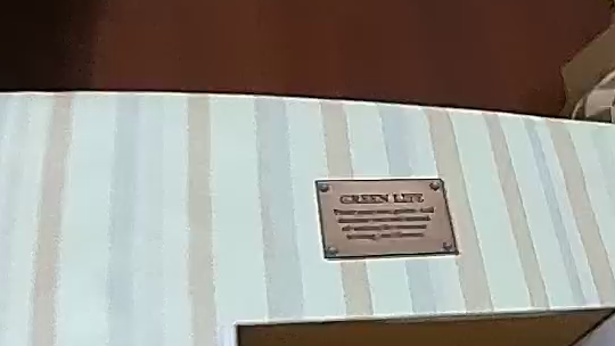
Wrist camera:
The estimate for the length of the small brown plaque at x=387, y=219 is 0.075 m.
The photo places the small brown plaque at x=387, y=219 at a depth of 0.389 m.
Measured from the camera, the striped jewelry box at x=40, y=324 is 0.317 m away.
